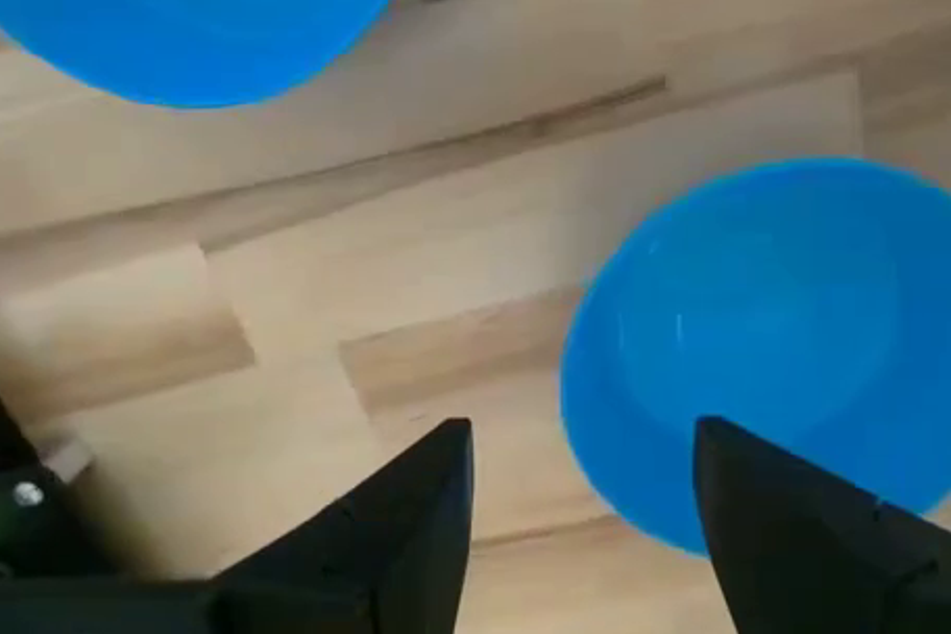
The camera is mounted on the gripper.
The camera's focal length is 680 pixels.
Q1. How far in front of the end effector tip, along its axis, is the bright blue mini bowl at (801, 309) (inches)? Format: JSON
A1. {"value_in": 4.2}

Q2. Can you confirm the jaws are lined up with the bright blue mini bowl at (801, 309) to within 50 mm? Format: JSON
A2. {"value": false}

